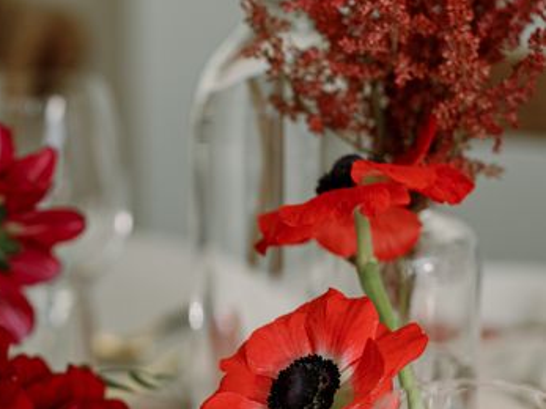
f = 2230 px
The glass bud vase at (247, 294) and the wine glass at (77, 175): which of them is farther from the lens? wine glass
